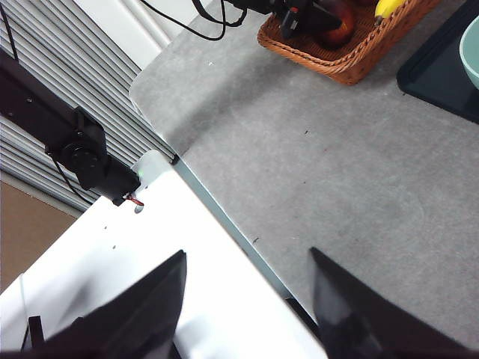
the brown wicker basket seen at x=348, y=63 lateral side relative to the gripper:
right
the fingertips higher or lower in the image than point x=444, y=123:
lower
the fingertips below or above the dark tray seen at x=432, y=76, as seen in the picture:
below
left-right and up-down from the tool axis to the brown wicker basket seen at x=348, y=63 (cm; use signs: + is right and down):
11.6, -5.4
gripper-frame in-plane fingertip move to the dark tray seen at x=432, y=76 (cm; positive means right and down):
21.5, -4.0
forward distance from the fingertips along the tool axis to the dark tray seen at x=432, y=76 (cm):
30.1
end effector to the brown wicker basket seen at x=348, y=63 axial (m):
0.301
